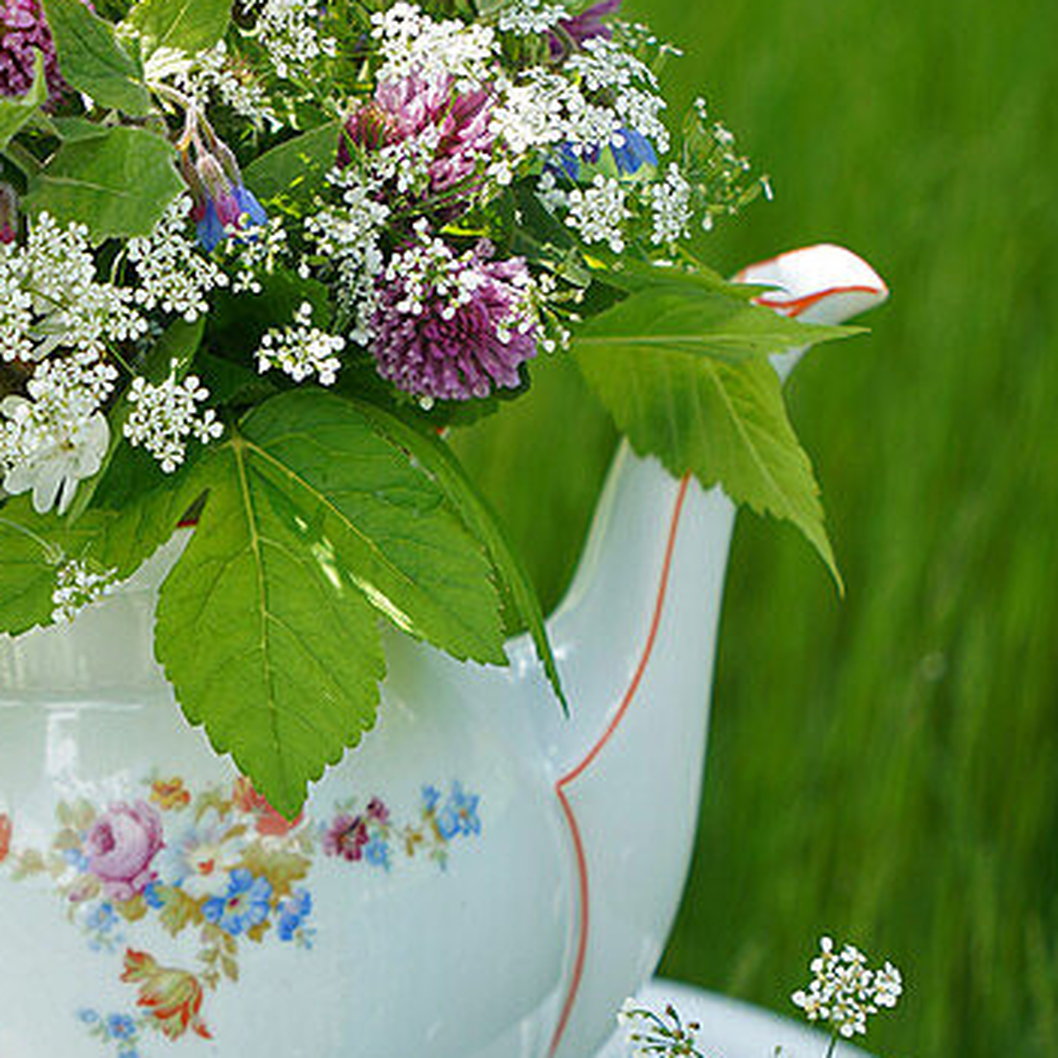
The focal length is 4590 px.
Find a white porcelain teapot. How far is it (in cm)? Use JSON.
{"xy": [158, 978], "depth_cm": 70.6}
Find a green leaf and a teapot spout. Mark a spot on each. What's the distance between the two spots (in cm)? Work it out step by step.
Green leaf: at (266, 634), depth ≈ 67.6 cm
Teapot spout: at (646, 688), depth ≈ 76.6 cm
Gap in the image plane ≈ 7.0 cm
Depth gap = 76.6 - 67.6 = 9.0 cm
Straight-line distance = √(gap in the image plane² + depth gap²) = √(7.0² + 9.0²) = 11.4 cm
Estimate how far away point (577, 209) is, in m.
0.68
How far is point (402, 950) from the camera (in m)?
0.71
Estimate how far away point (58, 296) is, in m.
0.66
